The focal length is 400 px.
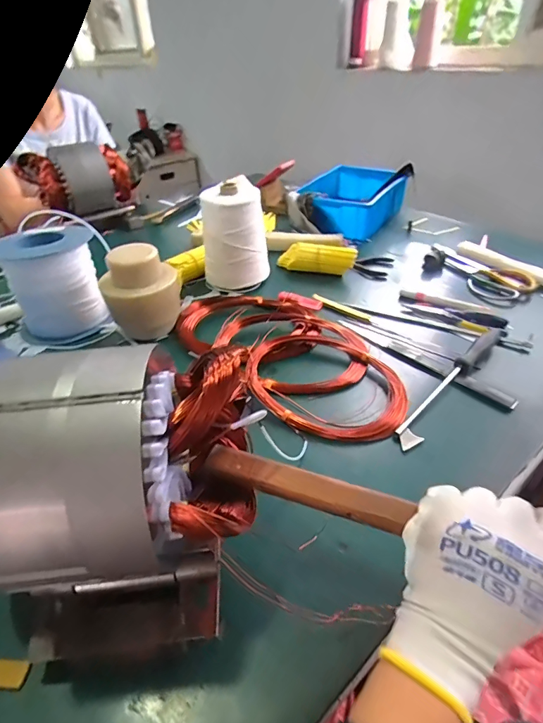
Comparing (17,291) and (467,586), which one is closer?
(467,586)

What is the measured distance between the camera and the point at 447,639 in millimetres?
232

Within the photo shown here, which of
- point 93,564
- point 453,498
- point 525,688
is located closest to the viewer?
point 93,564

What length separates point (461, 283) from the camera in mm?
738

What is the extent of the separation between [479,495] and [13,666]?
0.352m

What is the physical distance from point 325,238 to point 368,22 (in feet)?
3.841

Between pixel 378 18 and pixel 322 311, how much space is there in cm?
138.4

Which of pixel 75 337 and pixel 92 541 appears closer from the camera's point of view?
pixel 92 541

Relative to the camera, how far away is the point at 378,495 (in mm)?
286

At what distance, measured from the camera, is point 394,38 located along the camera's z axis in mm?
1396

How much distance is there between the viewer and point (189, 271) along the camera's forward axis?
761 millimetres

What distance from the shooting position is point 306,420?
46.6cm

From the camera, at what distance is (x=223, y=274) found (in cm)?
73.5

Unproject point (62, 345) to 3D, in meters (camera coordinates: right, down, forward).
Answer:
(-0.326, -0.025, 0.627)

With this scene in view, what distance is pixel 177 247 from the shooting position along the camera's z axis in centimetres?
114.8

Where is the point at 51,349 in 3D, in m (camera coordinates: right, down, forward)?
(-0.342, -0.019, 0.623)

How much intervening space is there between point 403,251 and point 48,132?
42.73 inches

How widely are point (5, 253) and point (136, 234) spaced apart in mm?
538

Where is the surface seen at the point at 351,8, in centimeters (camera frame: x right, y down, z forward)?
(30.1, -132.0, 151.4)

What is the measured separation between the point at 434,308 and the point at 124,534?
578mm

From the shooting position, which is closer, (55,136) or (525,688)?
(525,688)

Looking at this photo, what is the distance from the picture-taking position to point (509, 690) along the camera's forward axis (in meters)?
0.350

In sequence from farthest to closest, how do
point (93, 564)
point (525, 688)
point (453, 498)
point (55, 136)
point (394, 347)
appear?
point (55, 136)
point (394, 347)
point (525, 688)
point (453, 498)
point (93, 564)
